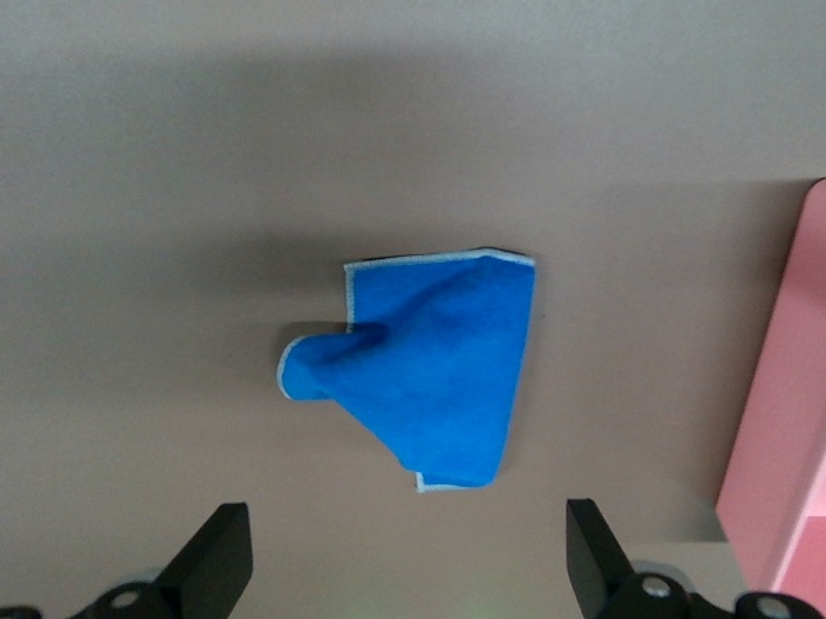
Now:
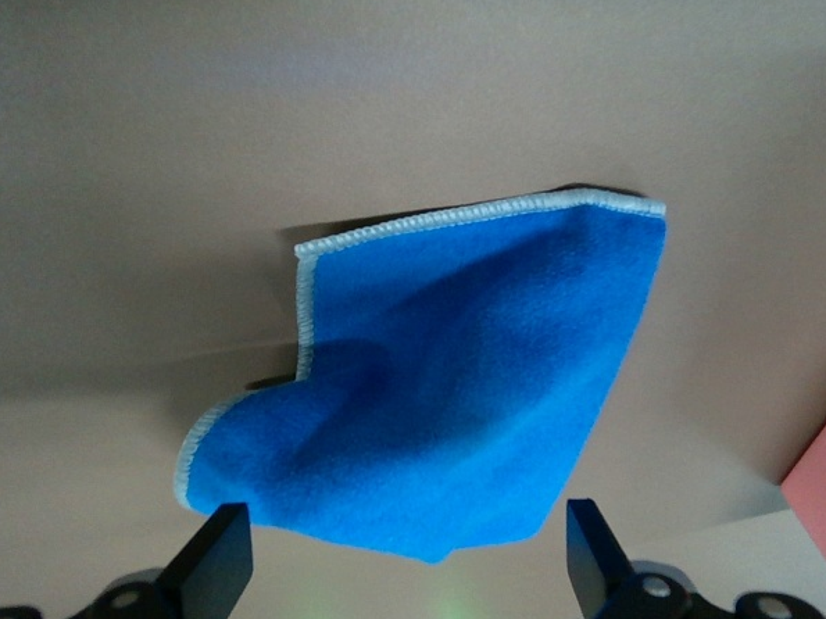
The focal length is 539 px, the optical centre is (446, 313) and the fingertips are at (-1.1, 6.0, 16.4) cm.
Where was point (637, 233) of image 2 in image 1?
[511, 271]
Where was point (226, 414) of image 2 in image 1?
[304, 341]
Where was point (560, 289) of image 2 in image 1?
[465, 294]
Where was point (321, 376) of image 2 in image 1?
[352, 334]
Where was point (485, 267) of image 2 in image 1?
[437, 285]
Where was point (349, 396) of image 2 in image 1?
[361, 339]
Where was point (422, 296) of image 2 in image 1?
[407, 300]
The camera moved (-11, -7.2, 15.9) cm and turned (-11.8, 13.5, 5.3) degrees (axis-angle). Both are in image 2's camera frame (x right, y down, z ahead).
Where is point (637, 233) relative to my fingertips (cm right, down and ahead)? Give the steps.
Match in image 1: (511, 271)
Lens distortion: small
Without the rotation = (511, 271) rotated by (11.8, -13.5, -5.3) degrees = (374, 155)
Disparity in x = 374 - 637 = -263 px
Pixels from centre = 374 - 446 = -72 px
Depth = (focal length * move right - pixels from centre * move ahead) / disparity = (539 * (-11) - (-72) * 15.9) / (-263) = (-5929 - (-1144.8)) / (-263) = -4784.2 / (-263) = 18.2 cm
Right of the camera = (x - centre x) * depth / focal length = (637 - 446) * 18.2 / 539 = 6.4 cm
Down from the camera = (y - centre y) * depth / focal length = (233 - 313) * 18.2 / 539 = -2.7 cm
From the fingertips = (right, down, depth) - fingertips = (6.4, -2.7, 18.2) - (-1.1, 6.0, 16.4) = (7.5, -8.7, 1.8) cm
Would closing now pinch that exact spot? no
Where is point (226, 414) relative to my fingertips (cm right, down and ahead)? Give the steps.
Match in image 1: (304, 341)
Lens distortion: small
Without the rotation = (304, 341) rotated by (11.8, -13.5, -5.3) degrees = (152, 247)
Disparity in y = 247 - 414 = -167 px
Pixels from centre = 247 - 313 = -66 px
Depth = (focal length * move down - pixels from centre * move ahead) / disparity = (539 * (-7.2) - (-66) * 15.9) / (-167) = (-3880.8 - (-1049.4)) / (-167) = -2831.4 / (-167) = 17.0 cm
Right of the camera = (x - centre x) * depth / focal length = (226 - 446) * 17.0 / 539 = -6.9 cm
Down from the camera = (y - centre y) * depth / focal length = (414 - 313) * 17.0 / 539 = 3.2 cm
From the fingertips = (right, down, depth) - fingertips = (-6.9, 3.2, 17.0) - (-1.1, 6.0, 16.4) = (-5.8, -2.8, 0.6) cm
Would closing now pinch that exact spot? no
